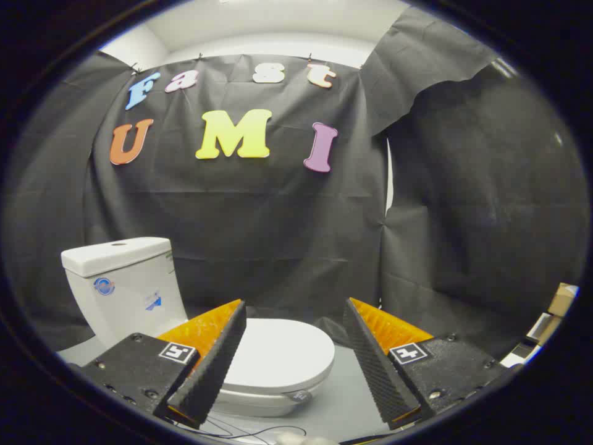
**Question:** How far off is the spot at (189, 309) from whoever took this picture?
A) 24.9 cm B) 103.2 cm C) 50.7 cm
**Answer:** B) 103.2 cm

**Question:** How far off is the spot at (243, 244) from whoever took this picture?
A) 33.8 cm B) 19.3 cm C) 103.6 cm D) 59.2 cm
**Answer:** C) 103.6 cm

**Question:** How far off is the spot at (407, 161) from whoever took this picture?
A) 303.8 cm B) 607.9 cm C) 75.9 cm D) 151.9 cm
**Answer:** C) 75.9 cm

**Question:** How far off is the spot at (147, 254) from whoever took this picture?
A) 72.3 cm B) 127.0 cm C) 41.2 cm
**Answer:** C) 41.2 cm

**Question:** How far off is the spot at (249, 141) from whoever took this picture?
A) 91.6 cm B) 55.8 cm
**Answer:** A) 91.6 cm

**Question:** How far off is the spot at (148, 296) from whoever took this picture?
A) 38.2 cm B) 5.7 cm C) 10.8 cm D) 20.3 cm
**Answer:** A) 38.2 cm

